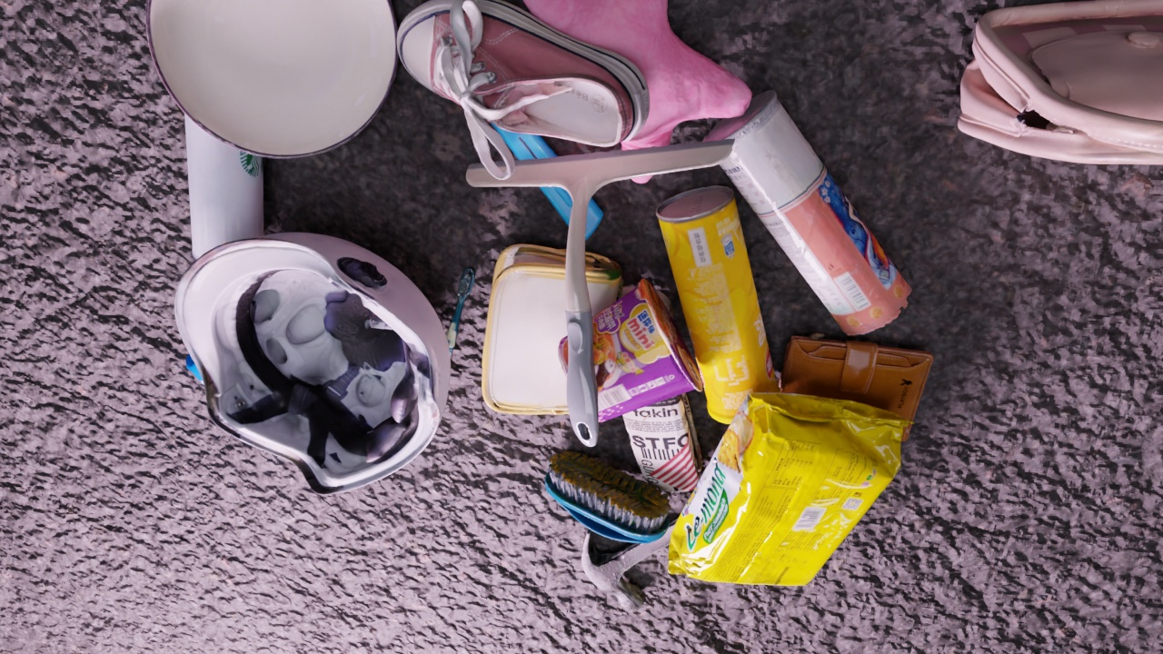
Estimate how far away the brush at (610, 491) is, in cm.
88.0
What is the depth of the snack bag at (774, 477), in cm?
79.6
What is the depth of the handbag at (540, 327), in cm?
80.8
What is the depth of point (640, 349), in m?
0.694
